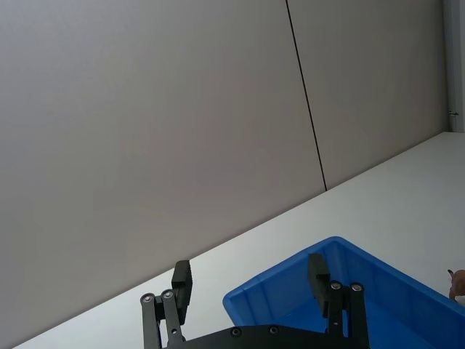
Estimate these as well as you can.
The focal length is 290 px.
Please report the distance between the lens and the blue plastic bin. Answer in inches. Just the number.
11.8
